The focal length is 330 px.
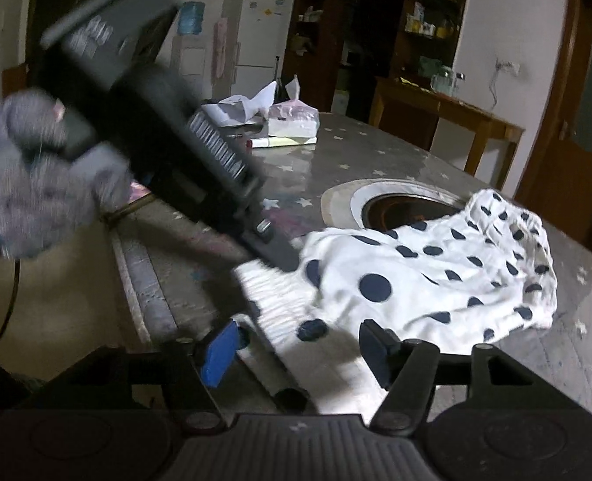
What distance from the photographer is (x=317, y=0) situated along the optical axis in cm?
314.2

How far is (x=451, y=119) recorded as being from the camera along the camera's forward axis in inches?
57.29

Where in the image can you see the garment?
[425, 277]

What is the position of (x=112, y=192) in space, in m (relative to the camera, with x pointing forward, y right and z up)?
(0.140, -0.090, 0.024)

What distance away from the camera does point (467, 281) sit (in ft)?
0.923

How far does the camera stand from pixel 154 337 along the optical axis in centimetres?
18.9

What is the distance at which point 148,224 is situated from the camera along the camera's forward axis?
294 mm

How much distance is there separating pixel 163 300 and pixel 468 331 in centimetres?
22.3

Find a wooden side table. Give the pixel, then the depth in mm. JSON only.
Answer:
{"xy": [442, 115], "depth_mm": 1495}

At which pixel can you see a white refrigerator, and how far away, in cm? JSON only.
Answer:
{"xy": [254, 36], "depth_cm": 288.0}

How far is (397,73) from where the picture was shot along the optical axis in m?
2.502

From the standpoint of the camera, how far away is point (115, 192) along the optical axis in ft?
0.463

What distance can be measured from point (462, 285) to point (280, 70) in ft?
12.917

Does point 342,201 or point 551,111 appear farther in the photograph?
point 551,111

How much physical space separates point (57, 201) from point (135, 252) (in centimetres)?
13.8

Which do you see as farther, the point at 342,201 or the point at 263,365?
the point at 342,201

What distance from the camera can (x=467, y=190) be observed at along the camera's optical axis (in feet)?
1.779

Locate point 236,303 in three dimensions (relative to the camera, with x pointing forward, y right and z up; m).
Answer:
(0.227, -0.043, -0.045)

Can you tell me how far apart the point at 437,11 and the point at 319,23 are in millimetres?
1467

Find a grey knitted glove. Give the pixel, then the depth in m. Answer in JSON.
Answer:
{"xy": [23, 189], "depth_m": 0.110}

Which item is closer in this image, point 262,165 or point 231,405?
point 231,405
